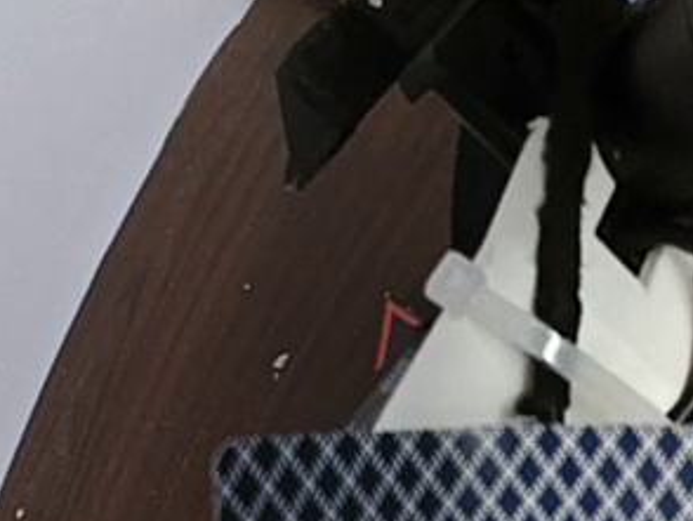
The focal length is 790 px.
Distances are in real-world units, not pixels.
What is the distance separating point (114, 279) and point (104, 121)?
0.297 feet

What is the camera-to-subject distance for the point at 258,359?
351 mm

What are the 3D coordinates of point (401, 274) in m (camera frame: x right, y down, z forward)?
(0.022, 0.006, 0.320)

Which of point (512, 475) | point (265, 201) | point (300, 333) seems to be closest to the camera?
point (512, 475)

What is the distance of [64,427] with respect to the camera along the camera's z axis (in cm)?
42.7

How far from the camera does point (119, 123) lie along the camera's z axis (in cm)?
45.4

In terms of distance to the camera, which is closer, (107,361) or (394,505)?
(394,505)

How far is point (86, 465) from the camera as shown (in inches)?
15.82

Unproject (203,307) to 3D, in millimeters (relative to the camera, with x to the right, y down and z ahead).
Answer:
(-70, 22, 388)

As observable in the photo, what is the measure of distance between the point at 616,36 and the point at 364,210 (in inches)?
8.24

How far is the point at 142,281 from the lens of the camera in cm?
42.9

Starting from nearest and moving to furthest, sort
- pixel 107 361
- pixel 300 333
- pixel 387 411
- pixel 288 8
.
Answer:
pixel 387 411, pixel 300 333, pixel 107 361, pixel 288 8

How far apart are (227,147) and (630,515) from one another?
38.4 centimetres

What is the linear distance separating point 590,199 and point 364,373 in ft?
0.61

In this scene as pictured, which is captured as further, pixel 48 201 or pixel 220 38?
pixel 220 38

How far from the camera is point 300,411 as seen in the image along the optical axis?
324mm

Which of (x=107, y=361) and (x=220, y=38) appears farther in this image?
(x=220, y=38)

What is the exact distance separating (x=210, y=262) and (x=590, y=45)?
0.925 feet

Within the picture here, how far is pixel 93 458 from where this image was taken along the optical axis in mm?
400

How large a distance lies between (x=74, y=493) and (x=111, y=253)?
14.0cm

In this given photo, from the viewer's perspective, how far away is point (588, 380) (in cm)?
12.2

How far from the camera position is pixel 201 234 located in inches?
16.20

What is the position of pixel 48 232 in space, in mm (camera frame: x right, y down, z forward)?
(-174, -19, 444)
